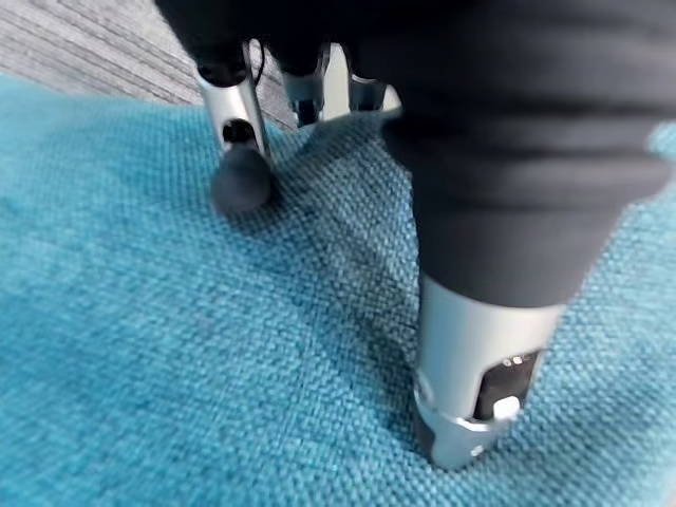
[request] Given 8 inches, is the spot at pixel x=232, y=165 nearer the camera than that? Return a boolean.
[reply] true
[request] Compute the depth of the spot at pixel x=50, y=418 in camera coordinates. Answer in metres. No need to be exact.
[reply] about 0.11 metres
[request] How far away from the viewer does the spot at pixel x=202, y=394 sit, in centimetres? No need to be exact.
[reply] about 11 centimetres
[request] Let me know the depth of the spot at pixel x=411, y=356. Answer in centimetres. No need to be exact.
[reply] about 12 centimetres
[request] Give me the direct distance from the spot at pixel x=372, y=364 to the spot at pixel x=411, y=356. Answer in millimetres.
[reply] about 15 millimetres
